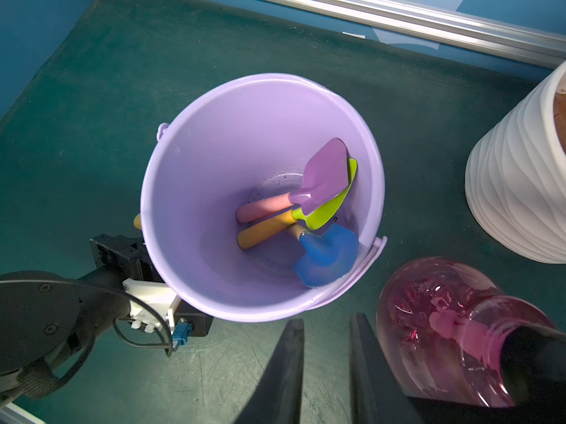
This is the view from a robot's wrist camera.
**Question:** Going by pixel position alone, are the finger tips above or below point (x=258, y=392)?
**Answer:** Above.

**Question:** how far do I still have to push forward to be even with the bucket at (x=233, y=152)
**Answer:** Approx. 8.8 inches.

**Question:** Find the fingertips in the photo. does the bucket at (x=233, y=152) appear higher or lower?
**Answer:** Higher.

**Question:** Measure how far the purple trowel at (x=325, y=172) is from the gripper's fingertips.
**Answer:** Approx. 7.3 inches.

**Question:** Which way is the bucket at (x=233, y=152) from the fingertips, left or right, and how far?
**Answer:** Left 4.1 inches.

